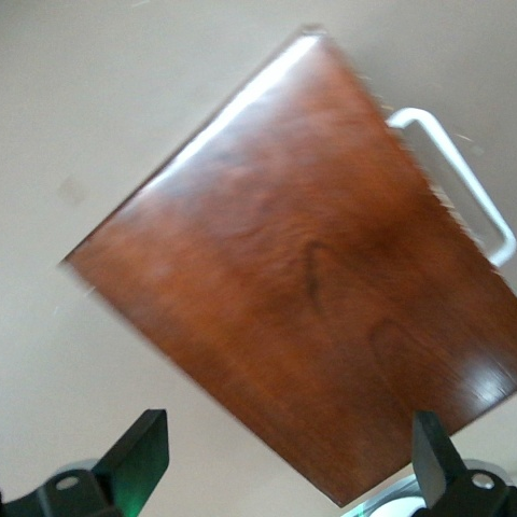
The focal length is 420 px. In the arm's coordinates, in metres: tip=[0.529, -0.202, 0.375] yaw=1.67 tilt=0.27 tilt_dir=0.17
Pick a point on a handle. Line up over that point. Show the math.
Handle: at (418, 117)
Spot straight below the gripper: (299, 265)
Offset right in the picture: about 0.139 m
Offset up in the picture: about 0.103 m
Picture right, in the arm's axes = (cos(yaw), sin(yaw)) = (cos(1.67), sin(1.67)) = (-0.099, 0.995)
Picture up, in the arm's axes = (-sin(yaw), cos(yaw)) = (-0.995, -0.099)
Move = offset right * picture right + offset up * picture up = 0.139 * (-0.099, 0.995) + 0.103 * (-0.995, -0.099) = (-0.116, 0.128) m
Target = tip + move = (0.529, -0.202) + (-0.116, 0.128) = (0.413, -0.074) m
Length of the move = sqrt((-0.116)^2 + 0.128^2) = 0.173 m
Lined up to begin with (within 0.02 m)? 0.173 >= 0.02, so no
